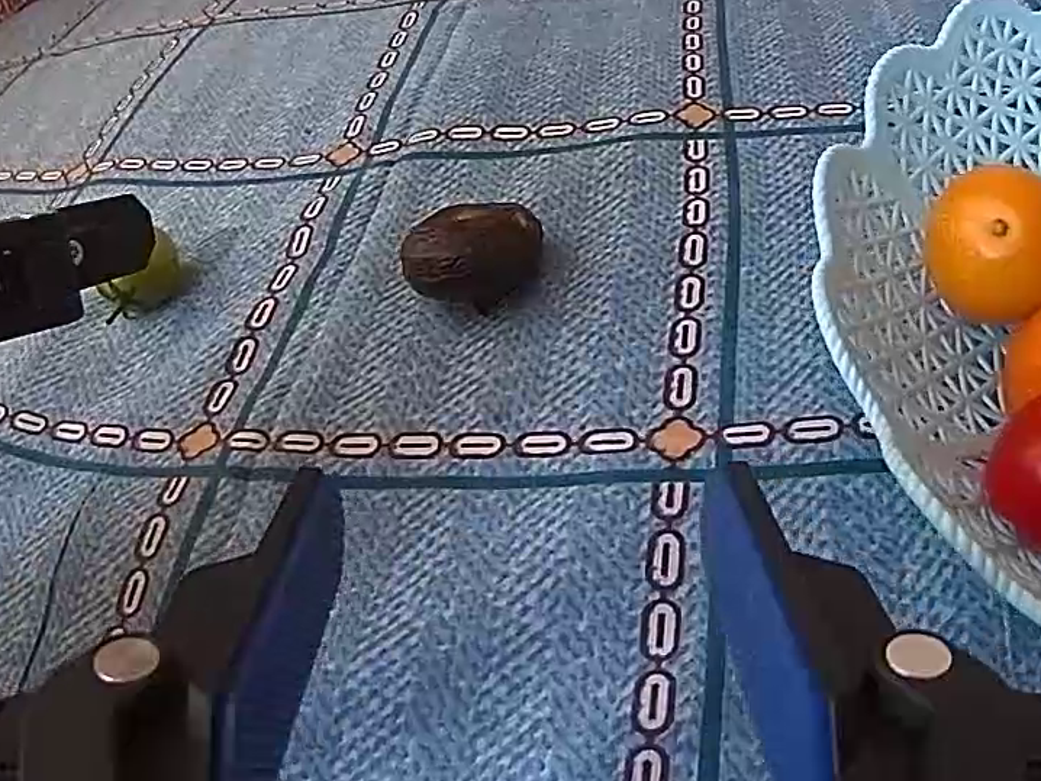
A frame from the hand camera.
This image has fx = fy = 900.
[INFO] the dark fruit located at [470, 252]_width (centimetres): 4
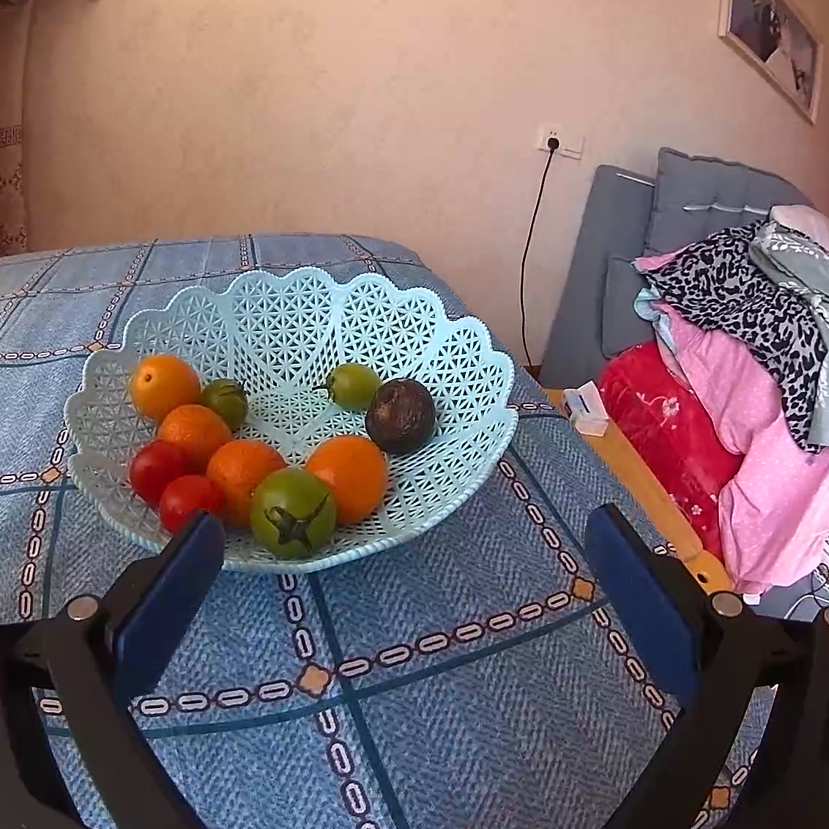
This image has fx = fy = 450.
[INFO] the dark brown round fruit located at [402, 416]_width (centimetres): 4
